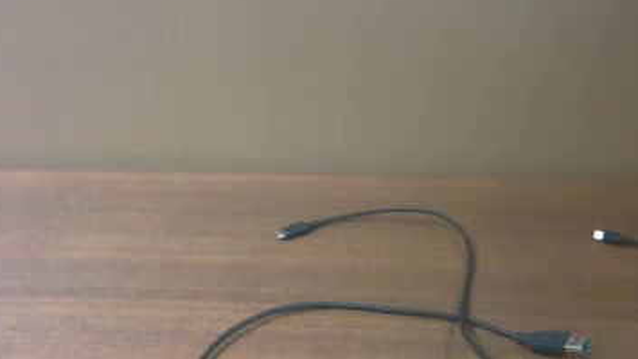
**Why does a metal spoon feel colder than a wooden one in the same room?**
Metal conducts heat away from your hand faster than wood does.

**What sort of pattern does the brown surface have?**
Streaky wood grain

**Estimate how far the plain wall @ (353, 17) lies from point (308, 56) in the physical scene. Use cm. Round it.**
Roughly 6 cm.

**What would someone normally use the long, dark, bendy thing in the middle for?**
Charging devices or transferring data

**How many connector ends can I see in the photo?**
There are three connector ends in view.

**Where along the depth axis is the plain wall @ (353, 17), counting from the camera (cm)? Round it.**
Roughly 59 cm.

